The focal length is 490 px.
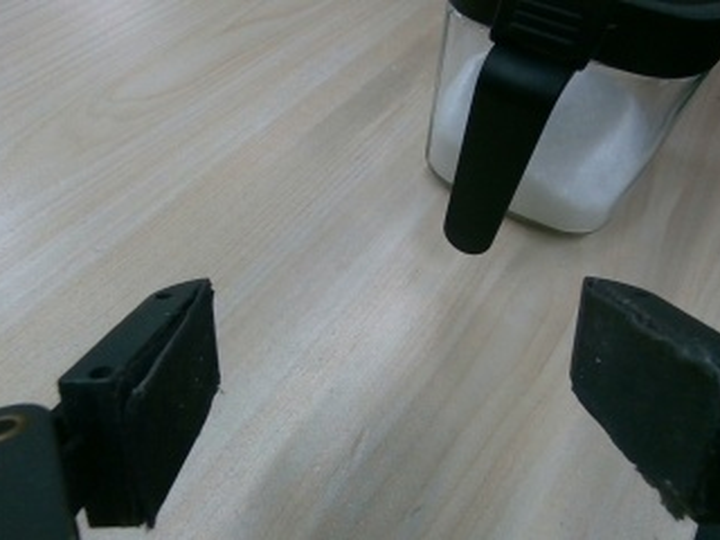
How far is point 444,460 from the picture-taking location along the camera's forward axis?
13.2 cm

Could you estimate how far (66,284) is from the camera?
16.1cm

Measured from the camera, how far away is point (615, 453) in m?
0.134

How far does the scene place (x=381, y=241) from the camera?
0.570 feet

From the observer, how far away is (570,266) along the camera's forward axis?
16.9 cm

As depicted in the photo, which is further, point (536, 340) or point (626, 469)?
point (536, 340)

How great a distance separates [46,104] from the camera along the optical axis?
214 mm

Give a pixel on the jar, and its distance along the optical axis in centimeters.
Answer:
(556, 145), 14.6 centimeters

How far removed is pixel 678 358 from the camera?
0.070 m

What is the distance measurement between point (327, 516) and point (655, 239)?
0.483ft

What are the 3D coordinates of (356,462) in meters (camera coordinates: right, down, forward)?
(-0.001, 0.052, 0.131)

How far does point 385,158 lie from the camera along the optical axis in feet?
0.650

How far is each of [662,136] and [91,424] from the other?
0.519ft

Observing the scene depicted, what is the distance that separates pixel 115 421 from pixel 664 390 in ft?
0.256

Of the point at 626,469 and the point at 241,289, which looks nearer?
the point at 626,469

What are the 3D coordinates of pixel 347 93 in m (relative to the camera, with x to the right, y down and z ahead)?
(-0.006, -0.080, 0.222)

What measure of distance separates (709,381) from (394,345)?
9.4cm

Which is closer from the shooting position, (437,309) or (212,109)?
(437,309)
